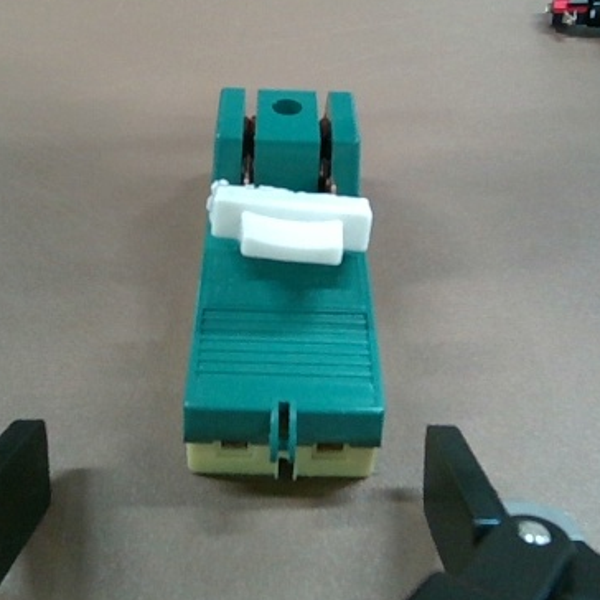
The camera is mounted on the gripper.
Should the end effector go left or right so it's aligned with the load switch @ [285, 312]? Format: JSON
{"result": "right"}
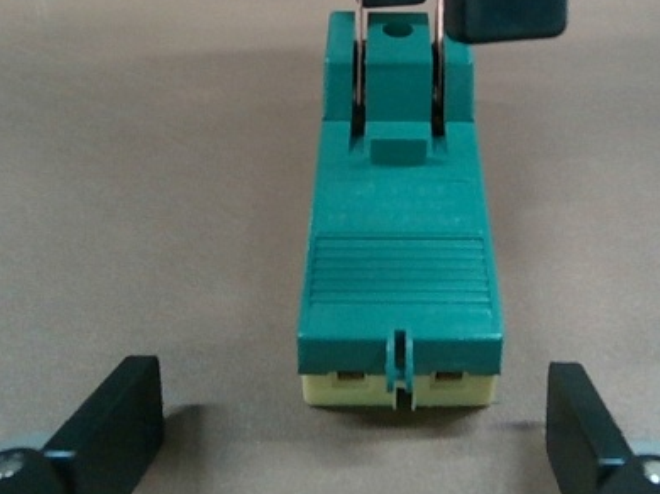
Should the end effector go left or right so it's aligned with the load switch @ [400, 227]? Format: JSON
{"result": "right"}
